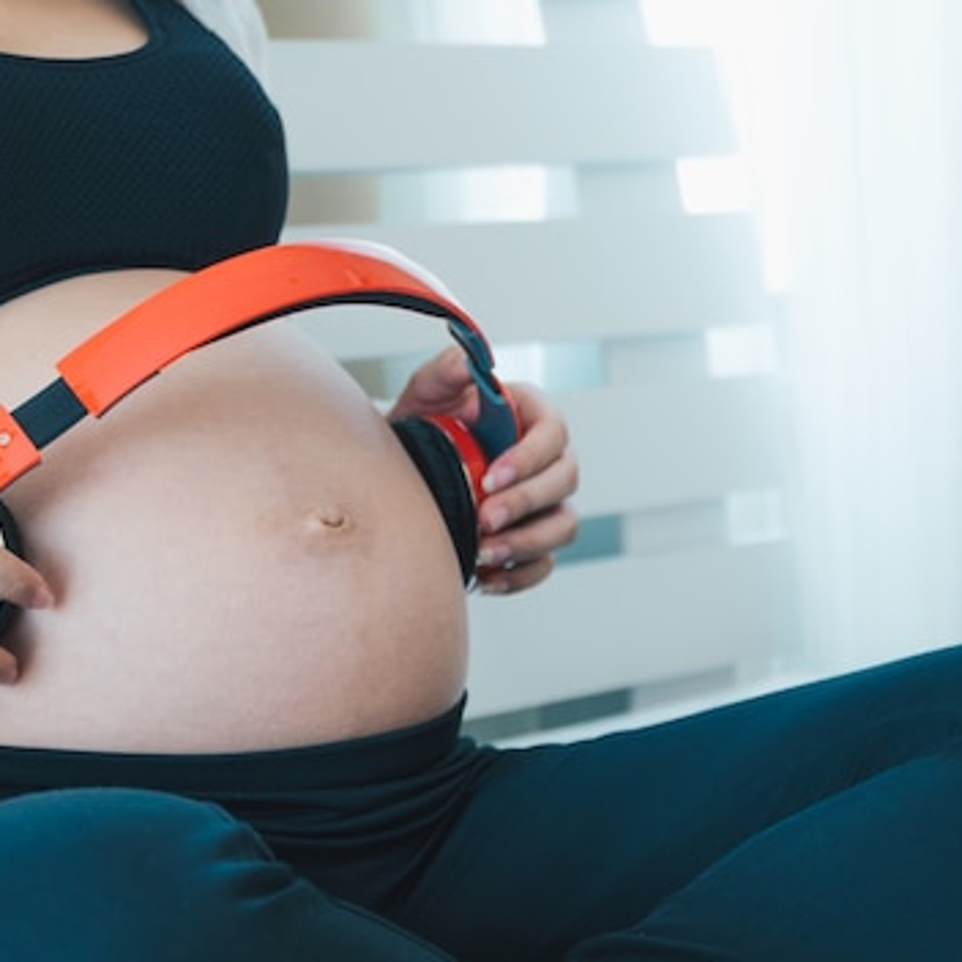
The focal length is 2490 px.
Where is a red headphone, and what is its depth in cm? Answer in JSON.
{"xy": [184, 334], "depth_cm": 91.3}
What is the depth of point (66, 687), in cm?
93.4
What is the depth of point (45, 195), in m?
1.041
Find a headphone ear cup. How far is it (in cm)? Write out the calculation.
Location: (449, 479)
Endpoints: (427, 419), (474, 578)
Apparent size = sqrt((474 - 427)**2 + (578 - 419)**2) = 166 px
Physical size ~ 7.4 cm
Distance = focal length * physical size / apparent size = 2490 * 7.4 / 166 = 111.0 cm
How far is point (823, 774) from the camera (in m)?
0.980
